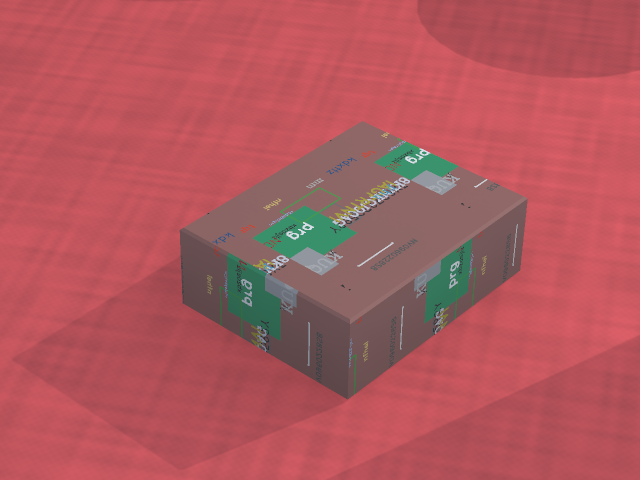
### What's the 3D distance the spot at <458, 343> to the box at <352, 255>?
1.6 inches.

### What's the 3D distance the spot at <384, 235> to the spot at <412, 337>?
1.2 inches.

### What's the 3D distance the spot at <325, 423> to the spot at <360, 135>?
4.1 inches.

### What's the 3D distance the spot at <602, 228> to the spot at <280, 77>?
5.4 inches.

